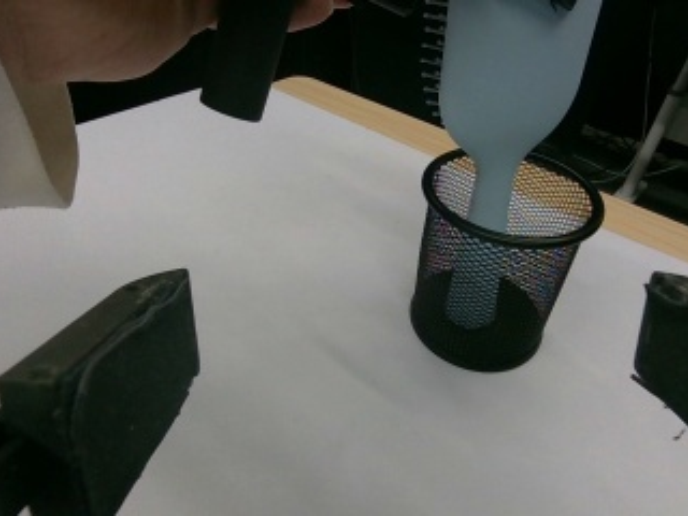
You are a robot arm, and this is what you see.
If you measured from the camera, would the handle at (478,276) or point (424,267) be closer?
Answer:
The handle at (478,276).
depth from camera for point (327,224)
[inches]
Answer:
14.3 in.
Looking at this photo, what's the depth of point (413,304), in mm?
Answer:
286 mm.
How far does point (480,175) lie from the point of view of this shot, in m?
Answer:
0.225 m.
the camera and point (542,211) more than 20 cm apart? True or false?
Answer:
True.
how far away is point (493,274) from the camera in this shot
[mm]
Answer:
216 mm.
